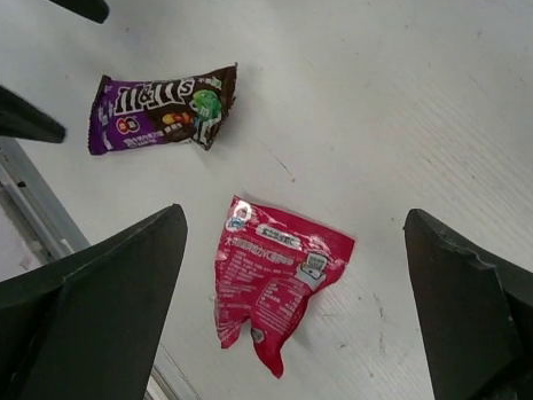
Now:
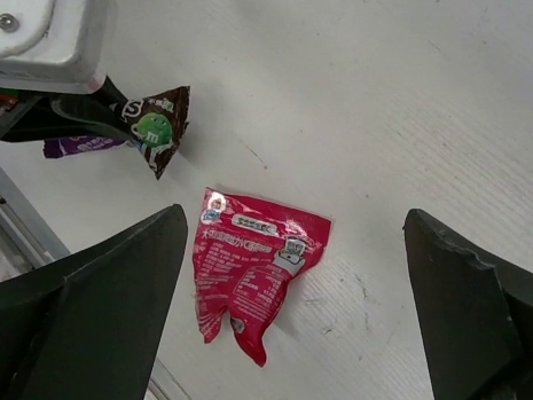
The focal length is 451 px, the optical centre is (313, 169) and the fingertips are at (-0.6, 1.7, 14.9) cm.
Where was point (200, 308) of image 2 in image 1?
[220, 315]
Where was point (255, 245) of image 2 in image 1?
[277, 257]
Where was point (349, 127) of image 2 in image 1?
[380, 150]
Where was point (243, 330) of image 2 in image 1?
[262, 340]
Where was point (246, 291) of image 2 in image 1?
[269, 303]
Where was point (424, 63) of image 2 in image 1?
[461, 94]
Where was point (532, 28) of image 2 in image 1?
out of view
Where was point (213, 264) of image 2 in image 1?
[236, 272]
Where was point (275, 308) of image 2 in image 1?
[294, 322]
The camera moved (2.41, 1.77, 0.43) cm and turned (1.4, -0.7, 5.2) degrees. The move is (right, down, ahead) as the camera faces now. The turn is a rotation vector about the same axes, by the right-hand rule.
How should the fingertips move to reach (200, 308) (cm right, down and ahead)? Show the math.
Same point in image 1: (220, 315)
Lens distortion: small
Without the rotation = (220, 315) rotated by (-1.4, 0.7, -5.2) degrees = (239, 335)
Parallax in x = 239 − 200 = 39 px
Pixels from centre = 239 − 313 = -74 px
Depth = (focal length × move right − pixels from centre × move ahead) ÷ parallax = (451 × 2.41 − (-74) × 0.43) ÷ 39 = (1086.91 − (-31.82)) ÷ 39 = 1118.73 ÷ 39 = 28.7 cm
Right of the camera = (x − centre x) × depth ÷ focal length = (200 − 313) × 28.7 ÷ 451 = -7.2 cm
Down from the camera = (y − centre y) × depth ÷ focal length = (308 − 169) × 28.7 ÷ 451 = 8.8 cm
Offset = (right, down, depth) − fingertips = (-7.2, 8.8, 28.7) − (-0.6, 1.7, 14.9) = (-6.6, 7.1, 13.8) cm
Between the fingers? no
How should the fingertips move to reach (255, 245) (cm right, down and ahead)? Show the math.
Same point in image 1: (277, 257)
Lens distortion: small
Without the rotation = (277, 257) rotated by (-1.4, 0.7, -5.2) degrees = (291, 271)
Parallax in x = 291 − 255 = 36 px
Pixels from centre = 291 − 313 = -22 px
Depth = (focal length × move right − pixels from centre × move ahead) ÷ parallax = (451 × 2.41 − (-22) × 0.43) ÷ 36 = (1086.91 − (-9.46)) ÷ 36 = 1096.37 ÷ 36 = 30.5 cm
Right of the camera = (x − centre x) × depth ÷ focal length = (255 − 313) × 30.5 ÷ 451 = -3.9 cm
Down from the camera = (y − centre y) × depth ÷ focal length = (245 − 169) × 30.5 ÷ 451 = 5.1 cm
Offset = (right, down, depth) − fingertips = (-3.9, 5.1, 30.5) − (-0.6, 1.7, 14.9) = (-3.3, 3.4, 15.6) cm
Between the fingers? no
